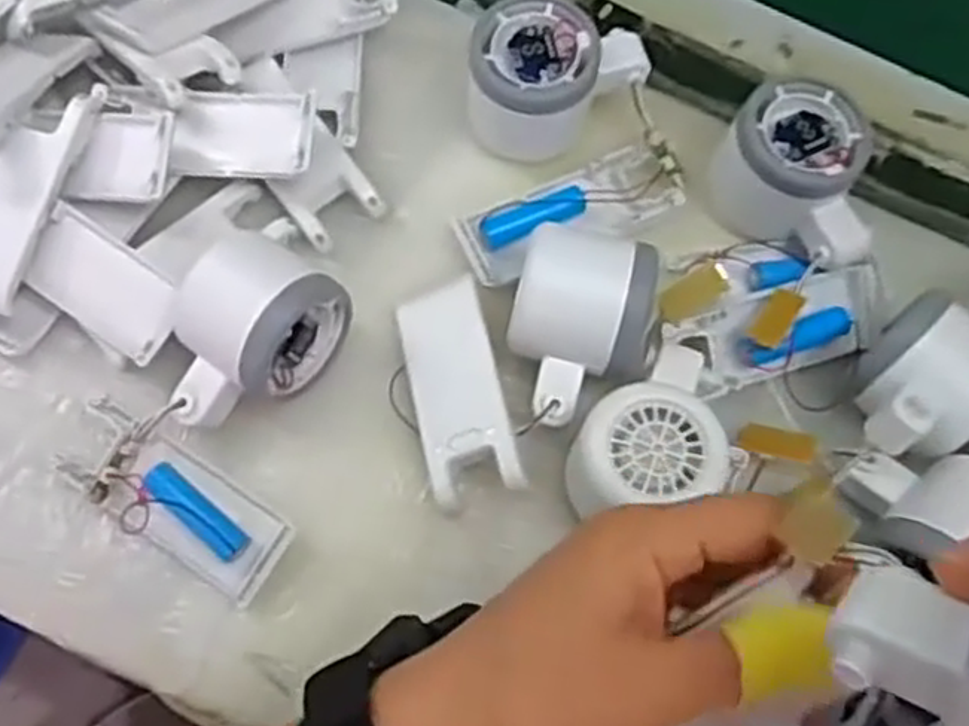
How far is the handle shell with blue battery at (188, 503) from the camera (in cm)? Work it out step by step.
Edges: (84, 409), (272, 572)
Actual span ≈ 10.2 cm
Span in pixels = √((272 - 84)² + (572 - 409)²) = 249 px
Focal length ≈ 990 px
Distance = focal length × actual span / span in pixels = 990 × 10.2 / 249 = 40.6 cm
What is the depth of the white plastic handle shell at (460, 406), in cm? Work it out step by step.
Edges: (461, 276), (515, 490)
Actual span ≈ 9.4 cm
Span in pixels = √((515 - 461)² + (490 - 276)²) = 221 px
Distance = focal length × actual span / span in pixels = 990 × 9.4 / 221 = 42.1 cm
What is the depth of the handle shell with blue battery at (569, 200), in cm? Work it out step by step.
Edges: (467, 262), (679, 167)
Actual span ≈ 10.9 cm
Span in pixels = √((679 - 467)² + (262 - 167)²) = 232 px
Distance = focal length × actual span / span in pixels = 990 × 10.9 / 232 = 46.5 cm
